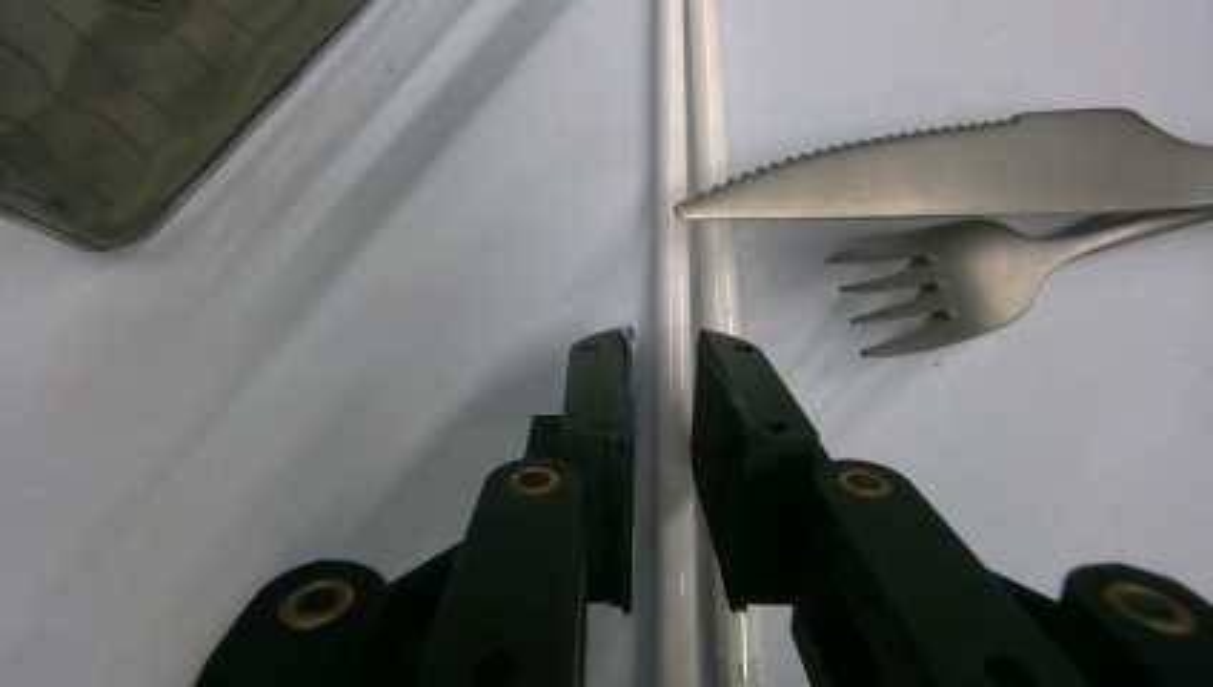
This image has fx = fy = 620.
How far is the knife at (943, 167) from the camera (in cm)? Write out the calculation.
Real size ≈ 1.6 cm
Edge pixels: (943, 130), (944, 215)
Size in pixels = √((944 − 943)² + (215 − 130)²) = 85 px
Depth = focal length × real size ÷ size in pixels = 620 × 1.6 ÷ 85 = 11.7 cm
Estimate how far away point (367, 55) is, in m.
0.13
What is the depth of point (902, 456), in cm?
12.5
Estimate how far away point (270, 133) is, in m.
0.12
